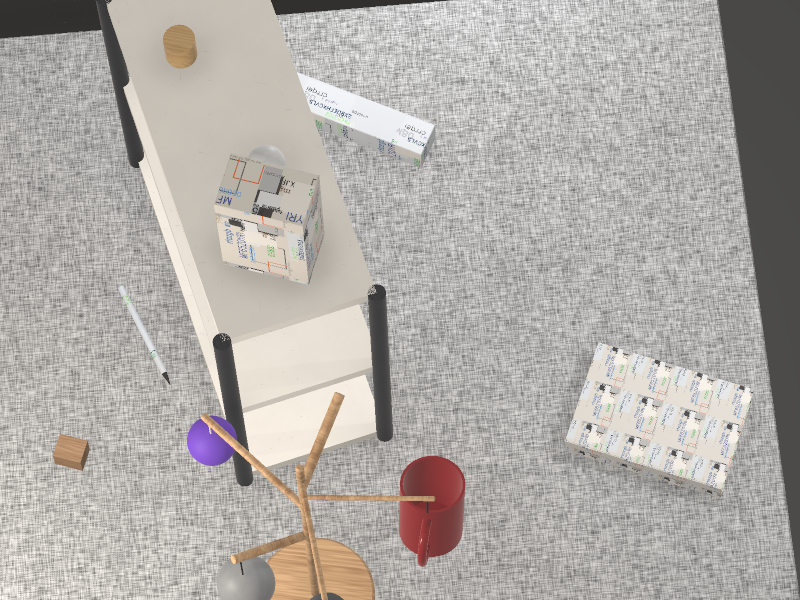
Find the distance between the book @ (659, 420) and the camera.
4.20 m
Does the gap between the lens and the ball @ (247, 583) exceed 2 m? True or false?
true
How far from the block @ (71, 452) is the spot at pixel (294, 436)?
0.27 m
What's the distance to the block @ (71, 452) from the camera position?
4.20 m
